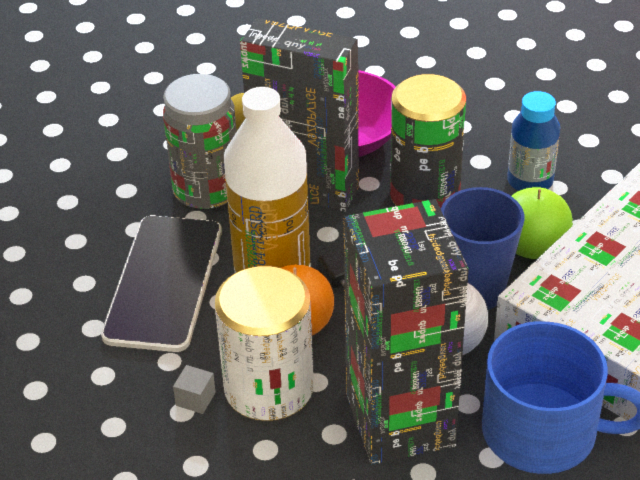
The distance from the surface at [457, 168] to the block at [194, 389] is 0.3 metres.
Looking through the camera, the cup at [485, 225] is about 1.2 metres away.
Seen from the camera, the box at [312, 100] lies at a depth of 1.2 metres.
